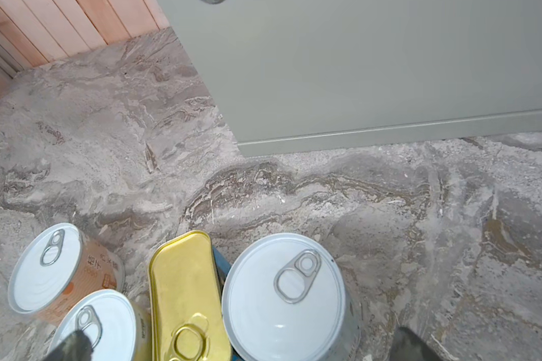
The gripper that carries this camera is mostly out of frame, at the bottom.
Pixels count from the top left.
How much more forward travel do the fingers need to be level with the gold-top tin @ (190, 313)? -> 9.9 centimetres
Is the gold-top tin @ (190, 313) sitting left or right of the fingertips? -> left
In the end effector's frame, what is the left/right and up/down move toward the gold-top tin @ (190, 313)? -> 2.9 centimetres to the left; 10.8 centimetres down
